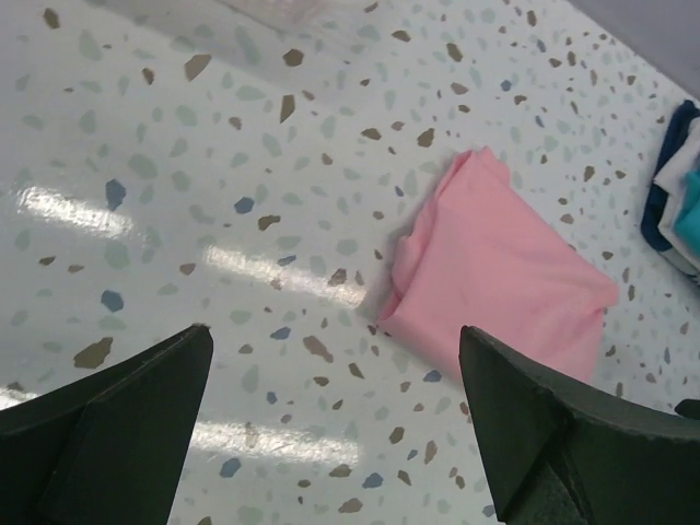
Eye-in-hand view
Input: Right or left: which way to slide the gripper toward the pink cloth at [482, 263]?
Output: Right.
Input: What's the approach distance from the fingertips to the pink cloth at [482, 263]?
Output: 18.4 cm.
